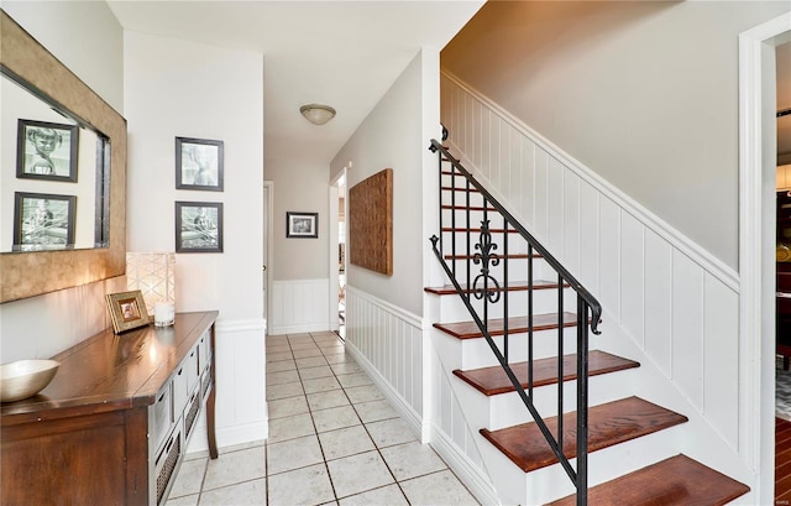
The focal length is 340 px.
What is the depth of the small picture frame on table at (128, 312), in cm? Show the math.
Edges: (123, 291), (133, 330)
Physical size ≈ 18.5 cm
Apparent size = √((133 - 123)² + (330 - 291)²) = 40 px
Distance from the camera = focal length · physical size / apparent size = 340 · 18.5 / 40 = 157.2 cm
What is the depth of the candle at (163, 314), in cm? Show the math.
Edges: (164, 301), (164, 327)
Physical size ≈ 12.6 cm
Apparent size = 327 - 301 = 26 px
Distance from the camera = focal length · physical size / apparent size = 340 · 12.6 / 26 = 164.8 cm
